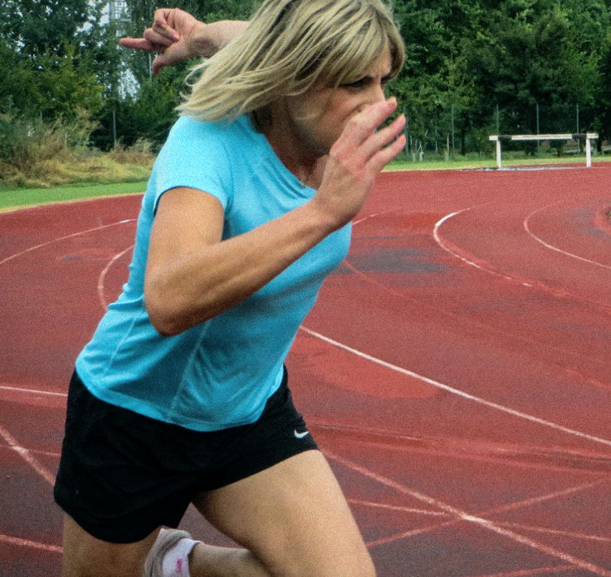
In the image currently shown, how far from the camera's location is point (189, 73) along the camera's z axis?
2.87 m

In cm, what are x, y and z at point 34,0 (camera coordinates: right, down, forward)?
(-1165, -1237, 4985)

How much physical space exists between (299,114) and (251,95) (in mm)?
109

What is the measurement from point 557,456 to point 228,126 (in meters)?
4.00

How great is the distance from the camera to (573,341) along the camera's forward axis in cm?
898

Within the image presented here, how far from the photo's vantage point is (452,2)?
48.8 metres

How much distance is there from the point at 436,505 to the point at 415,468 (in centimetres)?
58

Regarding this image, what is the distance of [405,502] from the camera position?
5079 mm

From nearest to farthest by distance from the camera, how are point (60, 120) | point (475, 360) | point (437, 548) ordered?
point (437, 548) < point (475, 360) < point (60, 120)

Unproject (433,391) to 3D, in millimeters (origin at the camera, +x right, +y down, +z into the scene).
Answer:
(820, 660, 7358)

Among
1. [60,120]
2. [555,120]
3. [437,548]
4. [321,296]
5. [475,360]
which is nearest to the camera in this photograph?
[437,548]

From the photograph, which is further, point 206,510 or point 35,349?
point 35,349

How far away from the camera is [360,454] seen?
5891 millimetres

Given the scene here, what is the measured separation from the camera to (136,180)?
104ft

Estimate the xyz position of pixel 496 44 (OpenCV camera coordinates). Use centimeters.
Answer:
(736, -942, 4459)

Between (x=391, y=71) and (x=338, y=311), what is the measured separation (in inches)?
325

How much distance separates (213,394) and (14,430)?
14.0 feet

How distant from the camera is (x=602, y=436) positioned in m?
6.23

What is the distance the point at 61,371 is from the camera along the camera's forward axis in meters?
8.21

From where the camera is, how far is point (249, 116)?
2337 mm

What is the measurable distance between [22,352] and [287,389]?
6.34m

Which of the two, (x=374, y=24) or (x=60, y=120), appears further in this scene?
(x=60, y=120)

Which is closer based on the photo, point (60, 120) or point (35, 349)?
point (35, 349)
